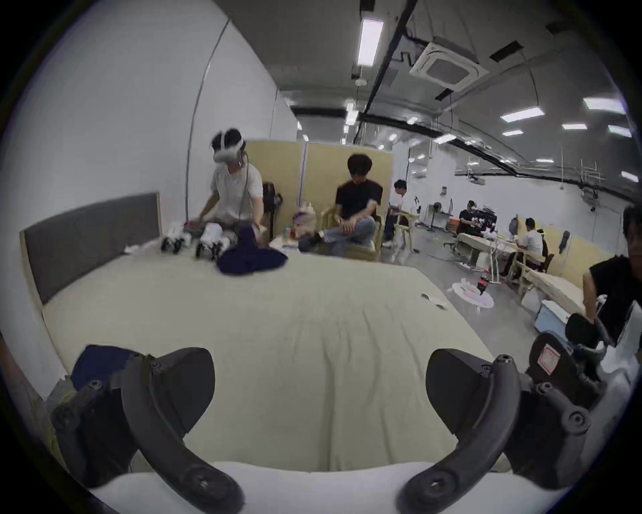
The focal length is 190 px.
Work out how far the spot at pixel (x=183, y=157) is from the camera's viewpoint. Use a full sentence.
The distance between the lens and the spot at pixel (x=183, y=157) is 1296 millimeters.
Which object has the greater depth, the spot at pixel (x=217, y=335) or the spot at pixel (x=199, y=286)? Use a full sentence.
Between the spot at pixel (x=217, y=335) and the spot at pixel (x=199, y=286), the one lying at greater depth is the spot at pixel (x=199, y=286).
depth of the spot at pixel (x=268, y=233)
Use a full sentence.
In camera coordinates, the spot at pixel (x=268, y=233) has a depth of 2051 millimeters.
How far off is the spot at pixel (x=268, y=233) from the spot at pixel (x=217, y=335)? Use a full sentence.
From the spot at pixel (x=217, y=335) to the spot at pixel (x=268, y=233) it is 1688 millimeters.
